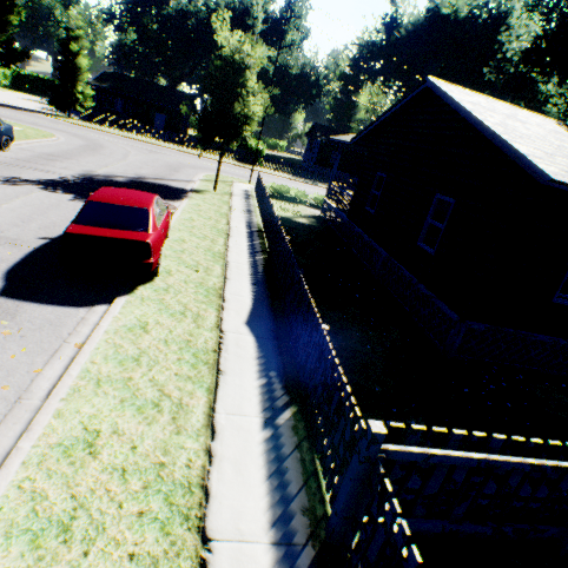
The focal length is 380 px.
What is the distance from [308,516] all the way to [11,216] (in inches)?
424

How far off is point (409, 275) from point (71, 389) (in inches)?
357

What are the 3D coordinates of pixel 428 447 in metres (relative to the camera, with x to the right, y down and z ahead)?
(1.50, 1.68, 3.96)

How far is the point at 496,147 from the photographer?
8.54 m

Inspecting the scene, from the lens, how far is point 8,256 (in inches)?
329

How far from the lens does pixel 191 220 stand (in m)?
14.1

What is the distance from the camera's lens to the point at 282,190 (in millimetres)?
23975

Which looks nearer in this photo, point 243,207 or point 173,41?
point 243,207

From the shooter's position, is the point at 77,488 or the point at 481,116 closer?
the point at 77,488

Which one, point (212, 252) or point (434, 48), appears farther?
point (434, 48)

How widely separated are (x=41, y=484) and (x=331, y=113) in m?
83.9

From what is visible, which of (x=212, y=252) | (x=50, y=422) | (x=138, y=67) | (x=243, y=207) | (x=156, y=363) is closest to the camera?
(x=50, y=422)

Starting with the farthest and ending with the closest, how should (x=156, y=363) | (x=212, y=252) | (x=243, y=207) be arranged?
(x=243, y=207), (x=212, y=252), (x=156, y=363)

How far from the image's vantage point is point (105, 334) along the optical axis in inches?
257

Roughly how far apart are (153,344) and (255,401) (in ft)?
6.73

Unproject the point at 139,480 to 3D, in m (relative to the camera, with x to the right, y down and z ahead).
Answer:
(-1.57, 2.13, 4.31)

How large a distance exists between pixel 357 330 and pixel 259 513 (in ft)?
18.5

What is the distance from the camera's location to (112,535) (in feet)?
12.3

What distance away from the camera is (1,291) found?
7.10 metres

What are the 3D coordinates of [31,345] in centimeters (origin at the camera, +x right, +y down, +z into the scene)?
(-388, 93, 599)

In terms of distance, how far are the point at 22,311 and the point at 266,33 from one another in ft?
201

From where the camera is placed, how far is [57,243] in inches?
378

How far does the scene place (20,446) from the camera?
4331mm
